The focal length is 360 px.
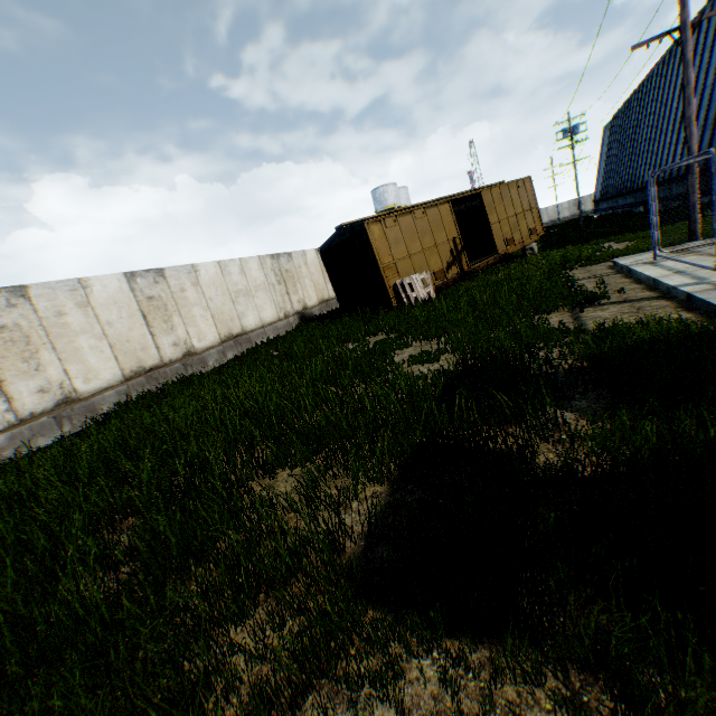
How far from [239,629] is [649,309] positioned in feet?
25.1

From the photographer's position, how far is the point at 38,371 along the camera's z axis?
328 inches

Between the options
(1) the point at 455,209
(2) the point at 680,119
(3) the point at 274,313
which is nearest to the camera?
(3) the point at 274,313

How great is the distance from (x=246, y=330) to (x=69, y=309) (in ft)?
19.8

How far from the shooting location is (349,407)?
4688mm

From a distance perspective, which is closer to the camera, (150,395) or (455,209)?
(150,395)

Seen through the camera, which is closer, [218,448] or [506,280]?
[218,448]

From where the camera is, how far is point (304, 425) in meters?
4.96

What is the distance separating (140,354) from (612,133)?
57.3 m

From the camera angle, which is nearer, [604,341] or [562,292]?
[604,341]

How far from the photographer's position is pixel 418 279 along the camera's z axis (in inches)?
532

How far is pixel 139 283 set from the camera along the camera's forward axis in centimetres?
1074

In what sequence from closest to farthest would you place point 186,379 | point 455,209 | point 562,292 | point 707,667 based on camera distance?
point 707,667 → point 562,292 → point 186,379 → point 455,209

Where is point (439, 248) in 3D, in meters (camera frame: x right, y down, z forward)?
(3.38, -4.54, 14.90)

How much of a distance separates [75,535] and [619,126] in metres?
57.6

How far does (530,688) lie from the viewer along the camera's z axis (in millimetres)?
1668

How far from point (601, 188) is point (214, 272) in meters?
55.4

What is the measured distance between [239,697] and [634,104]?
51.5m

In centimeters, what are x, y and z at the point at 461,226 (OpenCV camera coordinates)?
(608, -773, 2105)

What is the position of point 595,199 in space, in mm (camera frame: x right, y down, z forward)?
(34344, -22869, 51719)

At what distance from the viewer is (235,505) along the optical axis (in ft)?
12.0

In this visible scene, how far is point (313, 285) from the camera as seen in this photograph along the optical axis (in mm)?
19203

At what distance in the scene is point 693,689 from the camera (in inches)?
53.4
